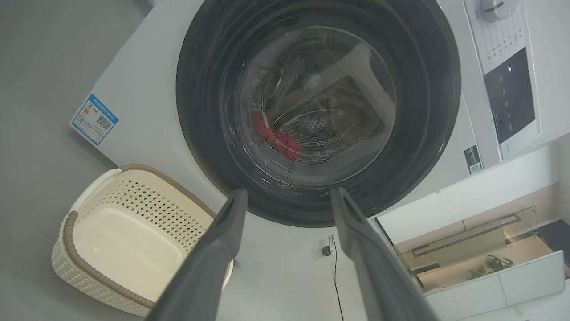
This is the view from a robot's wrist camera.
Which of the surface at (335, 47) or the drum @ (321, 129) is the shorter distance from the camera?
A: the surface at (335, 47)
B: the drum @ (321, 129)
A
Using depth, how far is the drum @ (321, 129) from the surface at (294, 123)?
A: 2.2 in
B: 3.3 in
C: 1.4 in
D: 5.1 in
A
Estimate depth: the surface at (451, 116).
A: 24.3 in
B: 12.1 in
B
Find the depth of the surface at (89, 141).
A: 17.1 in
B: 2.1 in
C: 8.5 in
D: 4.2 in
A
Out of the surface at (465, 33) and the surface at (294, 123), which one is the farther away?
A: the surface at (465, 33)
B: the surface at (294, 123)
B
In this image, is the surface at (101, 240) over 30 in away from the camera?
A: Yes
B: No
B
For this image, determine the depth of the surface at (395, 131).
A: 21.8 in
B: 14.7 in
B
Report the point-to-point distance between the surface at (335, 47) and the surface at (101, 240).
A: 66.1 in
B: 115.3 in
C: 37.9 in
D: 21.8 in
D
